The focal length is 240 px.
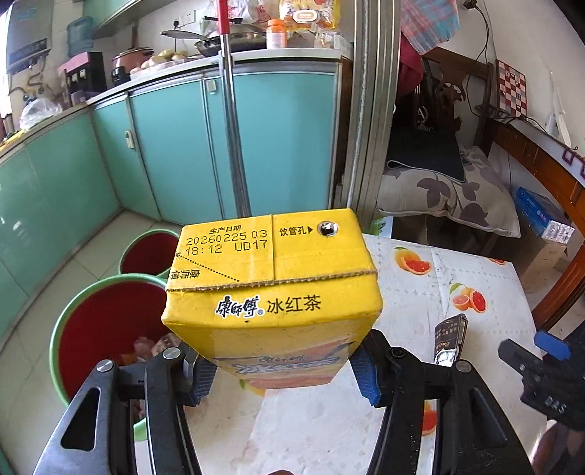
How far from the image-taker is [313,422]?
0.193 metres

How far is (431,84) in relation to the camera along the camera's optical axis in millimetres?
720

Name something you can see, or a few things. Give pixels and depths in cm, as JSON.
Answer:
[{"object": "yellow iced-tea carton", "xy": [272, 290], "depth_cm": 5.7}, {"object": "mop handle", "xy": [231, 104], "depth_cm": 48.7}]

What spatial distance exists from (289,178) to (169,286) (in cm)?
69.7

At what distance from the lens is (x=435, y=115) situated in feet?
2.602

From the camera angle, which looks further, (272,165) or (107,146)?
(107,146)

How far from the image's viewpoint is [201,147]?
75.9 cm

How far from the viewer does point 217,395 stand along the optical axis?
0.691 feet

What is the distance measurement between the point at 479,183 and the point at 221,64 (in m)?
0.757

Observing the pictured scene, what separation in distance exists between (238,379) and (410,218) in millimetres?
663

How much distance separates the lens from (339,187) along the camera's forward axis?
2.405 ft

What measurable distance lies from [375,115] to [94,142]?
1.378 meters

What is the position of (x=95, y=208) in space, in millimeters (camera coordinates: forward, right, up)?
(1037, -1146, 181)

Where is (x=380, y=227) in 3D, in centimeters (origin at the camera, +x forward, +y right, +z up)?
(72.1, 27.9, 3.1)

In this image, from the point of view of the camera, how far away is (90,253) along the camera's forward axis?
962 millimetres

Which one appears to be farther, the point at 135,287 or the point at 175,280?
the point at 135,287

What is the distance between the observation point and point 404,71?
53.8 cm

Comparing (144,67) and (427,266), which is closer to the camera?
(427,266)
